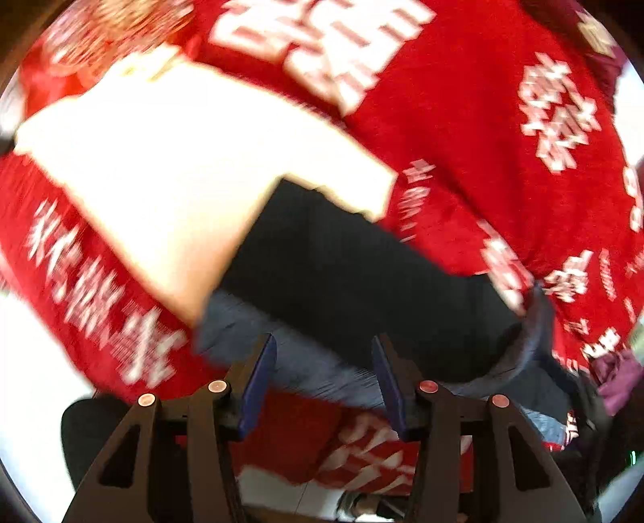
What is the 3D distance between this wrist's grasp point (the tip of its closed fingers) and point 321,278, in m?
0.075

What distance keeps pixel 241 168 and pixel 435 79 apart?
372 mm

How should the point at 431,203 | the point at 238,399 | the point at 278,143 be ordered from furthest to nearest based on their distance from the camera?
the point at 431,203 → the point at 278,143 → the point at 238,399

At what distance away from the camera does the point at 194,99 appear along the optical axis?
0.239 meters

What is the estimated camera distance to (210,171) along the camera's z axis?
21.1 cm

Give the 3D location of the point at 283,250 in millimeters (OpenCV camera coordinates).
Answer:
(-32, -18, 194)

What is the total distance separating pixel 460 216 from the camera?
0.415 metres

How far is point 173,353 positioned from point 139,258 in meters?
0.077

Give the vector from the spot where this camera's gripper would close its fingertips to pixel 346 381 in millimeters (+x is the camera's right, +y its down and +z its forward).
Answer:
(17, 45, 42)

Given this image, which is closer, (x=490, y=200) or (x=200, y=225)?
(x=200, y=225)

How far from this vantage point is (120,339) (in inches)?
5.30

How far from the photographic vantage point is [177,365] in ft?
0.490

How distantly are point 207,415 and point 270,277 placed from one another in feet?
0.408

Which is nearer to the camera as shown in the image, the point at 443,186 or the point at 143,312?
the point at 143,312

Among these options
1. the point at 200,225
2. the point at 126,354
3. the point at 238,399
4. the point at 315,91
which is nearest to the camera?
the point at 238,399

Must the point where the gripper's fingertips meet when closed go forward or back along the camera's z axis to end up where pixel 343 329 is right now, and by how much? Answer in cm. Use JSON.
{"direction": "forward", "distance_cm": 5.9}

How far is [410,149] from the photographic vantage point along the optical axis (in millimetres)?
404

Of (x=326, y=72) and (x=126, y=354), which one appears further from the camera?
(x=326, y=72)

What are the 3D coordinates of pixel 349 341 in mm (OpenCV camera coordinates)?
(20, 53, 188)

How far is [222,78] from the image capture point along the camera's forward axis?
11.19 inches

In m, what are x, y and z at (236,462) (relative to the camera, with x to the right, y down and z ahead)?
(-0.077, 0.165, 0.162)

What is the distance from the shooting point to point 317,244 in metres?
0.209

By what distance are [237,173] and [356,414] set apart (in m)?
0.260

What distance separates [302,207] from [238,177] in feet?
0.245

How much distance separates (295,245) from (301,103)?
0.338 meters

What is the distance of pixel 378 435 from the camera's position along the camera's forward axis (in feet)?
0.653

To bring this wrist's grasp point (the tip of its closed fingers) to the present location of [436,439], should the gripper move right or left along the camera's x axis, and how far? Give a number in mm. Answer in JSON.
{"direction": "right", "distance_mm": 30}
